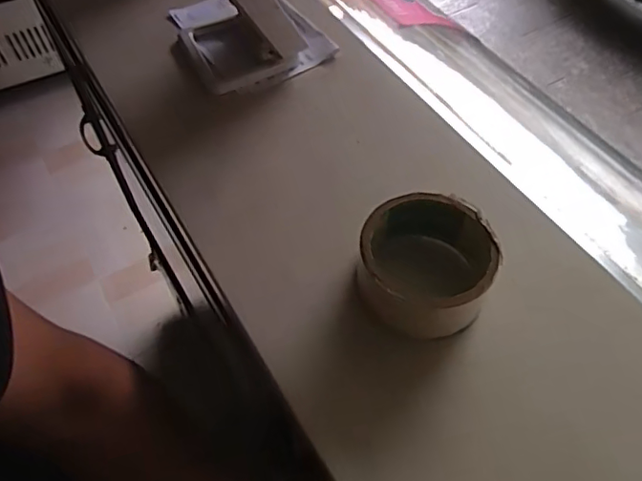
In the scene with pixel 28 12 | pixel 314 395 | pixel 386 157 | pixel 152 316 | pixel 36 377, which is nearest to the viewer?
pixel 36 377

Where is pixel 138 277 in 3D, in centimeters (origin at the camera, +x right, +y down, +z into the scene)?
(-59.2, 11.9, 180.9)

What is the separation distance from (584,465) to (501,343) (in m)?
0.087

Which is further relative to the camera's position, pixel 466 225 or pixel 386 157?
pixel 386 157

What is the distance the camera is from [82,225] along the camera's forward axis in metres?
1.982

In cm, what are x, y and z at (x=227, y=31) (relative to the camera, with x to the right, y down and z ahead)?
(-9.1, -20.5, 54.9)

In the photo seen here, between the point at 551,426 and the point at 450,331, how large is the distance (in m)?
0.089

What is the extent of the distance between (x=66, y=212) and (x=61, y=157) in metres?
0.271

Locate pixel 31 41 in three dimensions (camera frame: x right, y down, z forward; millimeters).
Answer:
(-1202, -826, 2319)

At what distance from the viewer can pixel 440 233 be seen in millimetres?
390

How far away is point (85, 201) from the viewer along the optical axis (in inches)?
79.85

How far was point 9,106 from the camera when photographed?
2.523m

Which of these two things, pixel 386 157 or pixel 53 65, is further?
pixel 53 65

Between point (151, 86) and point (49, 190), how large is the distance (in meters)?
1.780

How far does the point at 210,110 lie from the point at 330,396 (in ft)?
0.896

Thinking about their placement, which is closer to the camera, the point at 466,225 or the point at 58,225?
the point at 466,225

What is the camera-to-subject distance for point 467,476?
333mm

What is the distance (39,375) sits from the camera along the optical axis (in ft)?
1.038

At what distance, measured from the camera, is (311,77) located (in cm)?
51.8

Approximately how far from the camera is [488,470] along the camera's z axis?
33.9 cm

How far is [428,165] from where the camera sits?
433mm

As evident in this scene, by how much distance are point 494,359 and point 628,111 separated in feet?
8.225

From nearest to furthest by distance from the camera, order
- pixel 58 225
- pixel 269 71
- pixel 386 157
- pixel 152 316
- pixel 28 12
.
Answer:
pixel 386 157 → pixel 269 71 → pixel 152 316 → pixel 58 225 → pixel 28 12
